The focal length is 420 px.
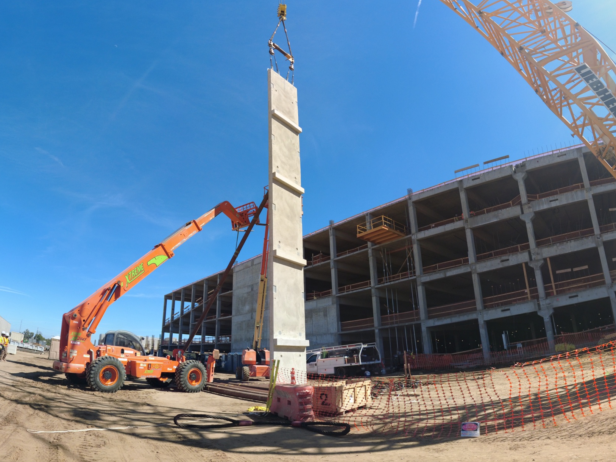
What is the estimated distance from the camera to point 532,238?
27832 millimetres

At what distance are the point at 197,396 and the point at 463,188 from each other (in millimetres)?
24222

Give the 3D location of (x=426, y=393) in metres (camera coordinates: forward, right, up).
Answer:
(15.78, 4.23, -5.99)

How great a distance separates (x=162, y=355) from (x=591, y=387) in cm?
2051

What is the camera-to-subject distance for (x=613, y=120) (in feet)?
59.3

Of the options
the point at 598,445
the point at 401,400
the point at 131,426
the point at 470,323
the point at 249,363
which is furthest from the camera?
the point at 470,323

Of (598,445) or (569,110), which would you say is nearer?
(598,445)

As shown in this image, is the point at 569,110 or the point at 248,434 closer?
the point at 248,434

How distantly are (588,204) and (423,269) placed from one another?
1284 centimetres

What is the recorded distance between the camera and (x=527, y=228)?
2790 centimetres

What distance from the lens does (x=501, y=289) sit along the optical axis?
132ft

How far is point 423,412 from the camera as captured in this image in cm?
1171

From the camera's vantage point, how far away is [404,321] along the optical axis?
110 ft

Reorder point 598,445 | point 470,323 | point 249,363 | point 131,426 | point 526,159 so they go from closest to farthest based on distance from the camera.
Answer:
point 598,445 < point 131,426 < point 249,363 < point 526,159 < point 470,323

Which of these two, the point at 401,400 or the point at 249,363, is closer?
the point at 401,400

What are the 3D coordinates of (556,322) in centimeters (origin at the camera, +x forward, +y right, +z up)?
(3706, 2063, -772)

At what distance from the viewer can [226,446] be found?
295 inches

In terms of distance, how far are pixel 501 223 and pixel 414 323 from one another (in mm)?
10080

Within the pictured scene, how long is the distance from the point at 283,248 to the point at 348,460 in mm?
5294

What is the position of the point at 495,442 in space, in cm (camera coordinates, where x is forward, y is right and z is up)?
(772, 326, -375)

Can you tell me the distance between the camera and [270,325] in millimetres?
10208

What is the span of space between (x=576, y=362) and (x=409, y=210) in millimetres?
17141

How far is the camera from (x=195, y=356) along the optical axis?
2747cm
